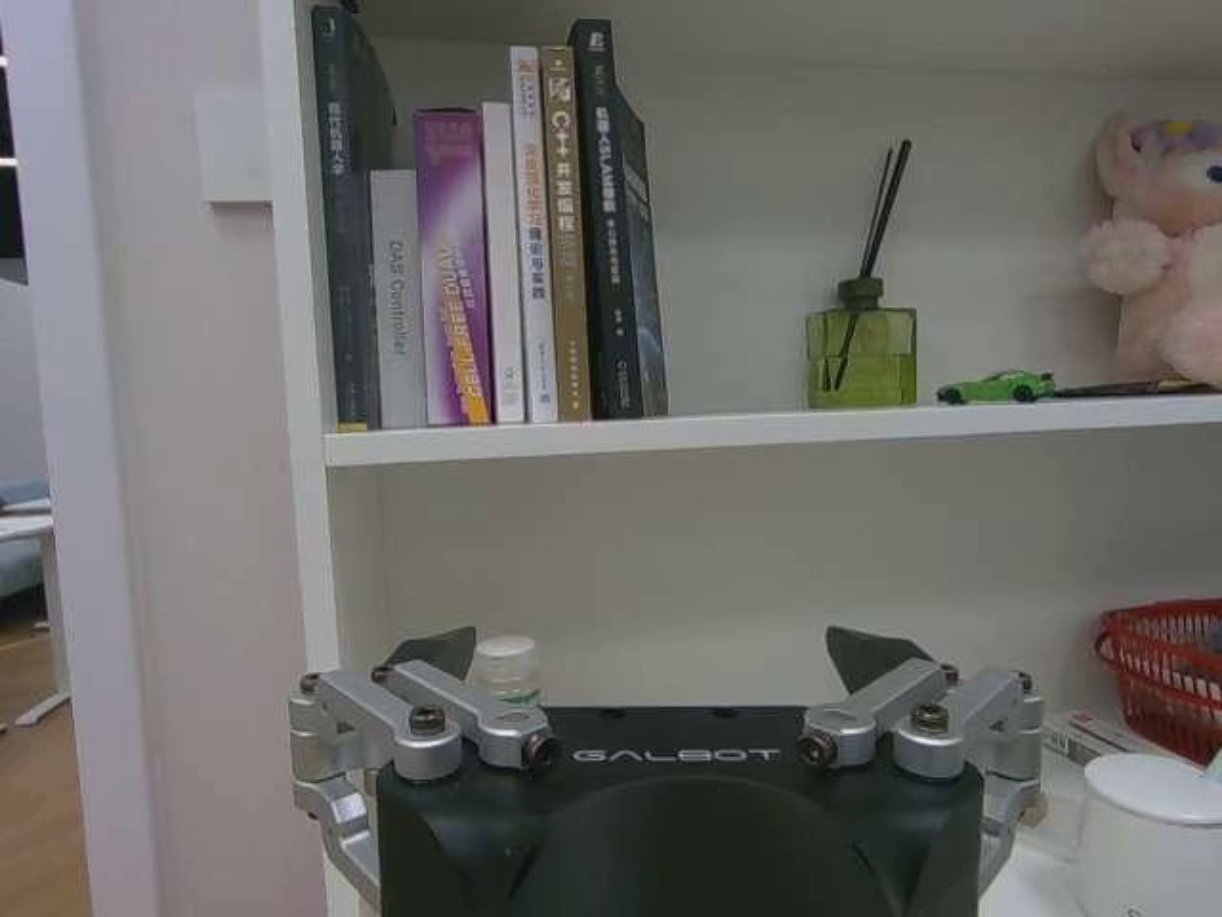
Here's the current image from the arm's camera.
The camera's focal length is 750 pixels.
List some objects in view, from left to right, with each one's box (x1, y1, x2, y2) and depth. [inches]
- white box: [195, 86, 271, 204]; 24.2 in
- black book: [311, 6, 395, 432]; 18.3 in
- white book: [370, 170, 426, 428]; 19.2 in
- purple book: [414, 109, 493, 426]; 18.9 in
- white book: [481, 103, 525, 424]; 19.0 in
- white book: [510, 46, 558, 422]; 19.0 in
- brown book: [540, 46, 592, 422]; 18.4 in
- black book: [569, 19, 643, 418]; 19.3 in
- black book: [619, 94, 668, 416]; 22.9 in
- green glass diffuser bottle: [806, 277, 916, 409]; 27.1 in
- green toy car: [936, 371, 1056, 405]; 20.0 in
- white box: [1043, 711, 1176, 766]; 28.2 in
- white mug: [1077, 755, 1222, 917]; 17.9 in
- pink plush toy: [1083, 117, 1222, 388]; 26.4 in
- red plastic basket: [1096, 600, 1222, 764]; 27.5 in

